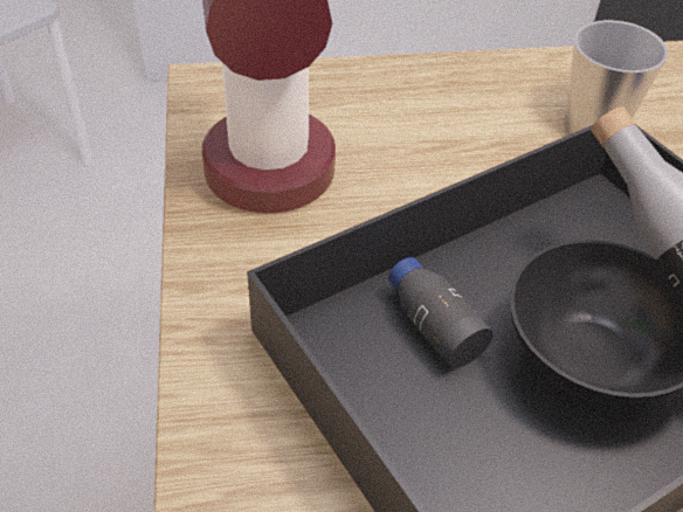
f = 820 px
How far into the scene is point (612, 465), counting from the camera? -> around 611 mm
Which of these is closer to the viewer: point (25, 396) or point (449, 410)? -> point (449, 410)
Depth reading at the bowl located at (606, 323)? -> around 697 mm
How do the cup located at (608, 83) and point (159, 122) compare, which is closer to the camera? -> the cup located at (608, 83)
